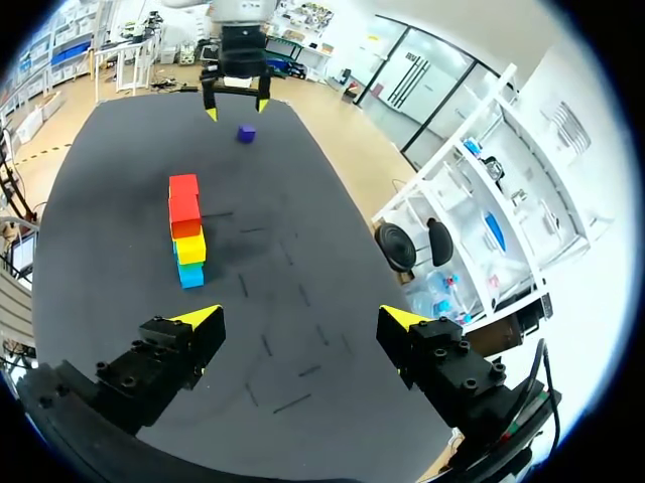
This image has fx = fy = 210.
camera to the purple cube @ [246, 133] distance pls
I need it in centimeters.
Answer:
around 43.1 cm
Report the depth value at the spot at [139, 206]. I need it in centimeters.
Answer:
around 26.1 cm
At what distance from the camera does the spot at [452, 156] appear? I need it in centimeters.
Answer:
around 132.0 cm
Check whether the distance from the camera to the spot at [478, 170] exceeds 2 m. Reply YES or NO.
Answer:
NO
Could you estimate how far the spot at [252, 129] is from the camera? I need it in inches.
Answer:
around 17.3 in
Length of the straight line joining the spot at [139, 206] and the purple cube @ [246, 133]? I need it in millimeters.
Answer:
around 284 mm
